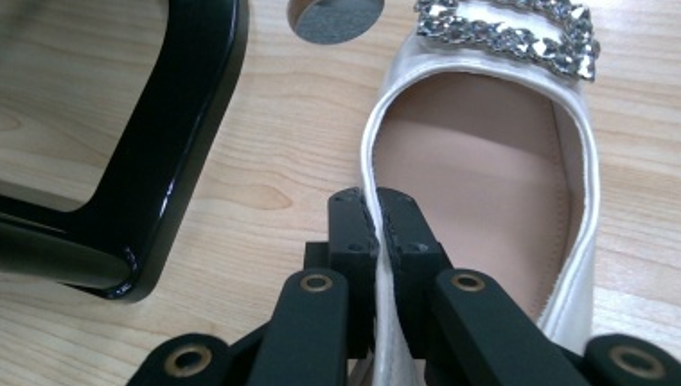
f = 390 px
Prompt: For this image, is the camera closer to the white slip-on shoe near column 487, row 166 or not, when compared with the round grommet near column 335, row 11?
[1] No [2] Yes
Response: [2] Yes

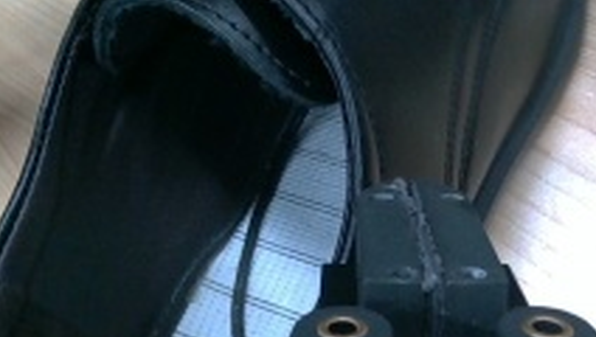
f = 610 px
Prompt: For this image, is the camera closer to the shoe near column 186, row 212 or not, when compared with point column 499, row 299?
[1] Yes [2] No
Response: [2] No

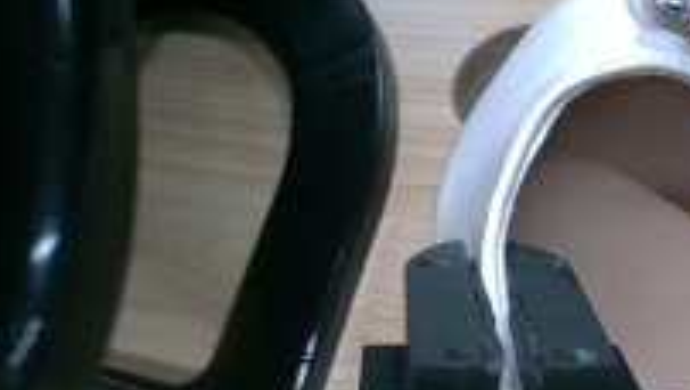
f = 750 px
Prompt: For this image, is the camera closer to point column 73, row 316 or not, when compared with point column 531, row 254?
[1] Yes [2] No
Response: [2] No

